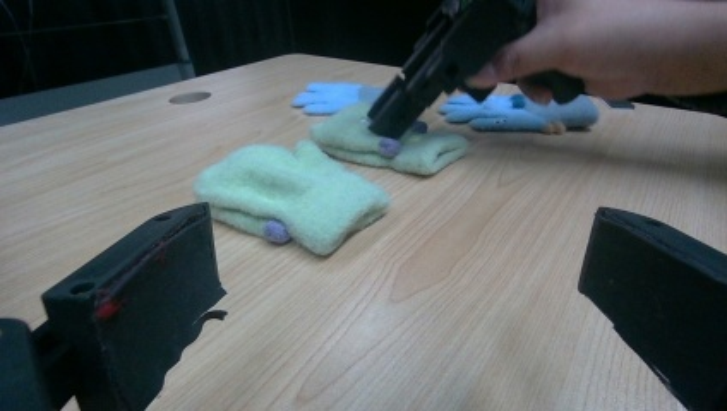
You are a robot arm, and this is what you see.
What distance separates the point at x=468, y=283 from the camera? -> 18.1 centimeters
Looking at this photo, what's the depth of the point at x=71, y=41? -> 140.6 centimeters
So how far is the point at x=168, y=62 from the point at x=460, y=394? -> 187.7 centimeters
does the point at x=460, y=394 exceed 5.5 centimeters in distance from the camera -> yes
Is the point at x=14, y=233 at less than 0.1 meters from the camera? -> no
